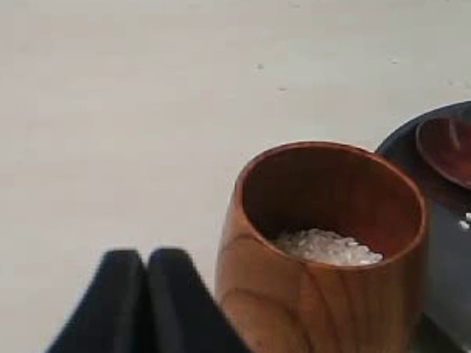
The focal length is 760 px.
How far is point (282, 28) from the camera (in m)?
0.529
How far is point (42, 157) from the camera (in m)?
0.415
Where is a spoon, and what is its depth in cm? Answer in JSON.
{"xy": [454, 146], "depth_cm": 39.9}
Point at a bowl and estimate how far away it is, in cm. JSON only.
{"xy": [330, 325], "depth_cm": 25.1}
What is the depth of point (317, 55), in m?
0.499
